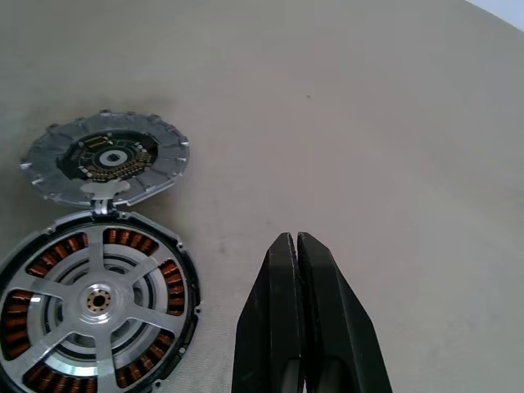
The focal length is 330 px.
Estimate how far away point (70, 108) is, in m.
0.222
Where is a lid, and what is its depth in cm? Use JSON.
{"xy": [111, 159], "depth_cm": 19.4}
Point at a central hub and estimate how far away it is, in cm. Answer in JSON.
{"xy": [99, 299], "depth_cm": 15.0}
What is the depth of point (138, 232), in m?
0.168
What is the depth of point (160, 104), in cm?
24.2
